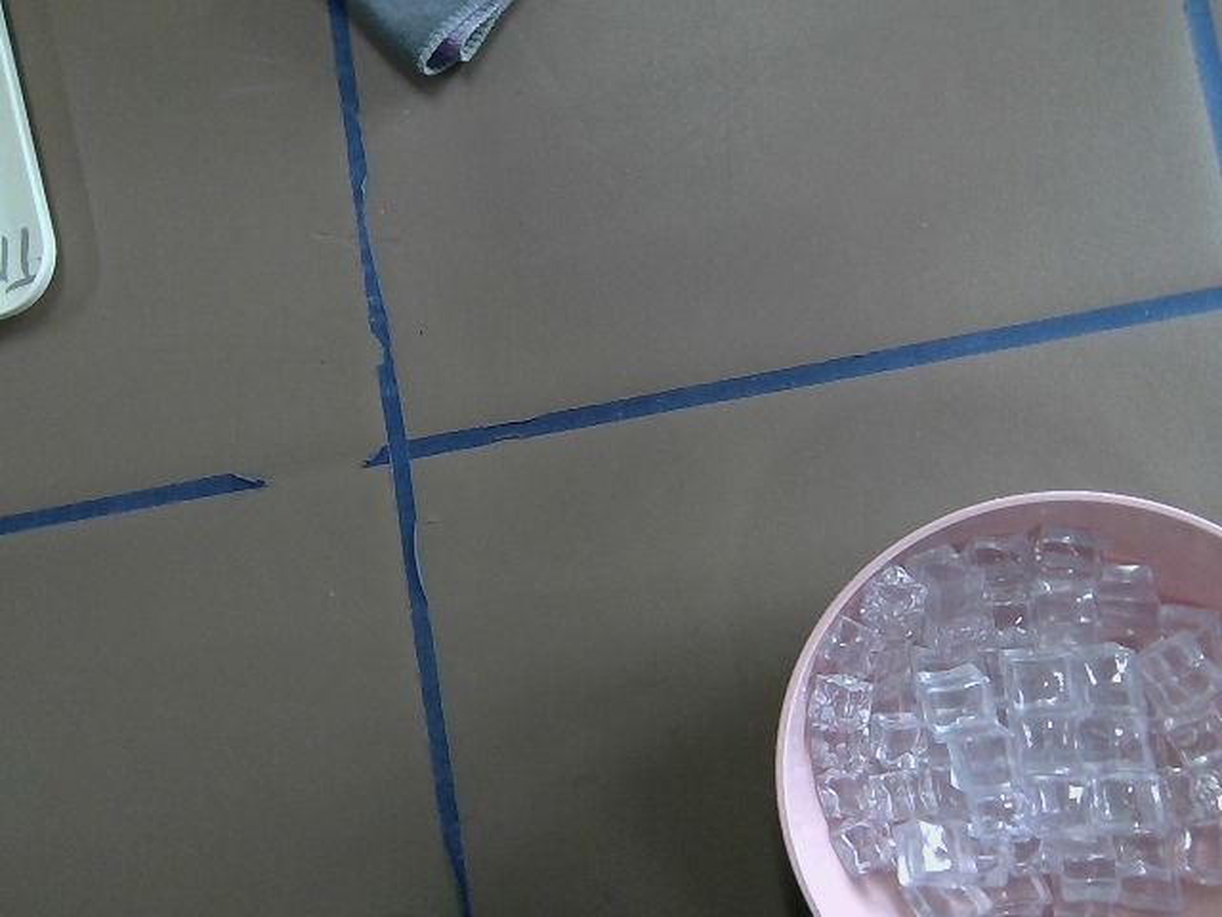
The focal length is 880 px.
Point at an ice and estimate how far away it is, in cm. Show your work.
Pixel: (863, 845)
Edge pixels: (837, 852), (891, 841)
Size in the image = √((891 − 837)² + (852 − 841)²) = 55 px
Physical size ≈ 2.2 cm
Distance = focal length × physical size ÷ size in the image = 880 × 2.2 ÷ 55 = 35.2 cm
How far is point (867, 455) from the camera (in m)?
0.411
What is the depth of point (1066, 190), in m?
0.402
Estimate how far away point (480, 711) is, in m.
0.435
